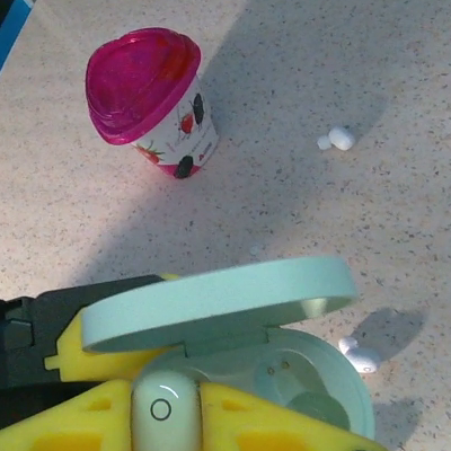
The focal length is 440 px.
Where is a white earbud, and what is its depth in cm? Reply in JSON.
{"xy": [364, 359], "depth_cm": 27.3}
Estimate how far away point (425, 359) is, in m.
0.268
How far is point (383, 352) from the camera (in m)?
0.280
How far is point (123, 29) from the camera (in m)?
0.545
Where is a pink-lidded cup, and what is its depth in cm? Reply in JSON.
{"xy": [149, 105], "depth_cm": 32.1}
